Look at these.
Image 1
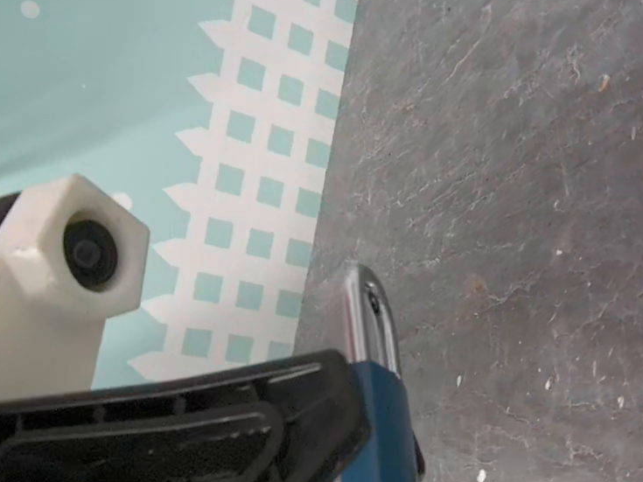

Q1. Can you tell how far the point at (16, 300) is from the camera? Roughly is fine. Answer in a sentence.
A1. I'd say 16 cm.

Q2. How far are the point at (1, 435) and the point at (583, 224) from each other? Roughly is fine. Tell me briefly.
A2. Just about 28 cm.

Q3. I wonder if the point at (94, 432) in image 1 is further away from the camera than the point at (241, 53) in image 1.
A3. no

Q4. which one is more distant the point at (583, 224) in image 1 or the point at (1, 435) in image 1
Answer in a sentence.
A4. That's the point at (583, 224) in image 1.

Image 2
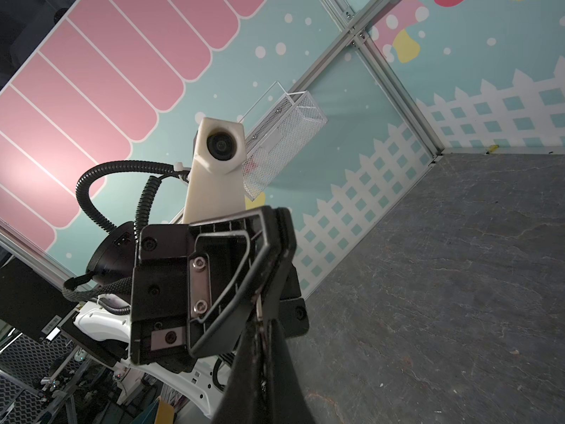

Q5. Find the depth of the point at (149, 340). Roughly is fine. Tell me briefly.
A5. 12 cm, roughly.

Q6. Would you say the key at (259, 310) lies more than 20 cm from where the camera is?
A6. no

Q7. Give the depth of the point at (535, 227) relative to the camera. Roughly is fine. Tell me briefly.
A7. Roughly 43 cm from the viewpoint.

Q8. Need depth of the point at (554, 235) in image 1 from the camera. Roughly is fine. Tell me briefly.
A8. Looks like 32 cm.

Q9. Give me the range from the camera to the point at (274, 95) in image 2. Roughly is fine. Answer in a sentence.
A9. The camera is 64 cm from the point at (274, 95) in image 2.

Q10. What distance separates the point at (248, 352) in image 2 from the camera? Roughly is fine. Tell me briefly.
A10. 8 cm.

